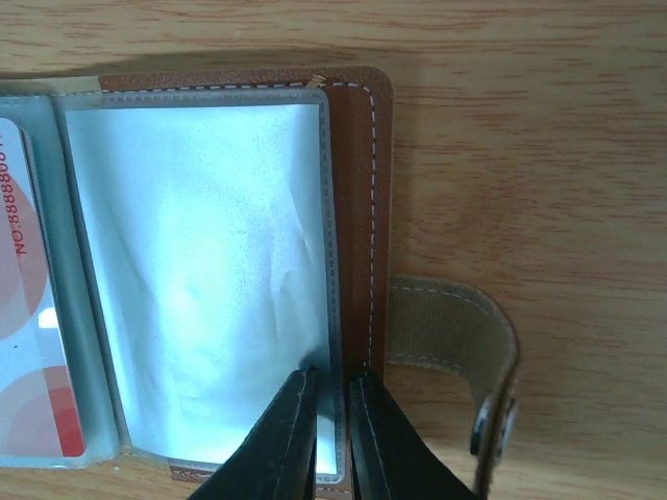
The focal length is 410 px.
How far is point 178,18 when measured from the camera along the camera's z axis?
0.083 meters

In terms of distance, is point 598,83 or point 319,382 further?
point 319,382

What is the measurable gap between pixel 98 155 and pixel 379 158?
0.058 metres

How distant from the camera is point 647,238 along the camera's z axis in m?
0.077

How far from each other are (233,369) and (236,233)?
33mm

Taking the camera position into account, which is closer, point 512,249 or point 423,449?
point 423,449

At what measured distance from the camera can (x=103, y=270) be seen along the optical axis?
3.70 inches

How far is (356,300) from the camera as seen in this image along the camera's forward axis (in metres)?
0.087

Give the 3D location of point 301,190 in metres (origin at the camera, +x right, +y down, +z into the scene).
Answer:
(-0.005, -0.011, 0.078)

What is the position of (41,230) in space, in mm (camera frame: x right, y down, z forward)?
(-63, -4, 89)

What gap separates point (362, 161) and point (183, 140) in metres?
0.035

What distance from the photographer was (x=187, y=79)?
0.079m

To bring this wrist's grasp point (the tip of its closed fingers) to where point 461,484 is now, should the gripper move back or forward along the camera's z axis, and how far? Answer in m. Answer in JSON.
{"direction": "back", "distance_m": 0.045}

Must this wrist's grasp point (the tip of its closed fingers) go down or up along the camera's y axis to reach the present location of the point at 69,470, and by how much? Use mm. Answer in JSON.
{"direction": "down", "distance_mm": 36}

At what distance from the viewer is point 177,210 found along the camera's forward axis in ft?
0.278

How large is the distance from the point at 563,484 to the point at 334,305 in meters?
0.069

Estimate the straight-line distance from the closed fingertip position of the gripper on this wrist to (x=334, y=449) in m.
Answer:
0.015

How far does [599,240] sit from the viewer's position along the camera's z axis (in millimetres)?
79

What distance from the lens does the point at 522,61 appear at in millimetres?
73

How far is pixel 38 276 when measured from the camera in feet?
0.301

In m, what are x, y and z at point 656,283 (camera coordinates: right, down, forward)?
(0.063, 0.007, 0.079)

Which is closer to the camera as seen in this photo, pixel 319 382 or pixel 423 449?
pixel 423 449

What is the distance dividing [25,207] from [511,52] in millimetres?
103

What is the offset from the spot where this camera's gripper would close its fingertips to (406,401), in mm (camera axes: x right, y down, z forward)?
(17, 3, 1)

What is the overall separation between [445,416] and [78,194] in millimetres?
97
